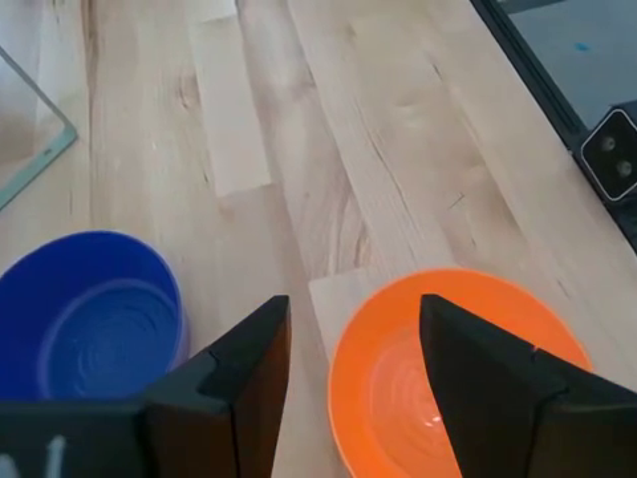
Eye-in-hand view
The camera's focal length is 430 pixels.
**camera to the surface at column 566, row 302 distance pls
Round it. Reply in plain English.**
The camera is separated from the surface at column 566, row 302 by 25 centimetres.

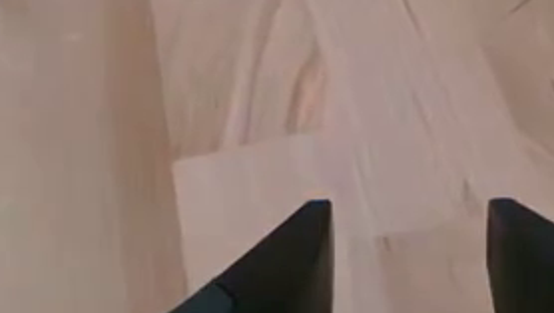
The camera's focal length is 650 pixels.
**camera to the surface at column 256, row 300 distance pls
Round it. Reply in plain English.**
The camera is separated from the surface at column 256, row 300 by 7 centimetres.

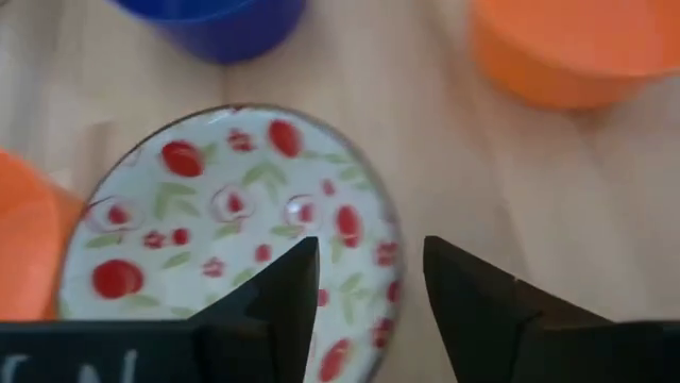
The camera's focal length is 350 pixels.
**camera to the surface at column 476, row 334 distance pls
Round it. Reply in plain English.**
The camera is separated from the surface at column 476, row 334 by 7 centimetres.

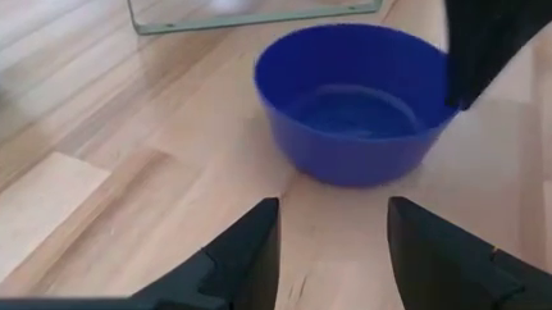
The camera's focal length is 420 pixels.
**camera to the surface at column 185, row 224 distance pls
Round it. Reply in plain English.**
The camera is separated from the surface at column 185, row 224 by 21 centimetres.

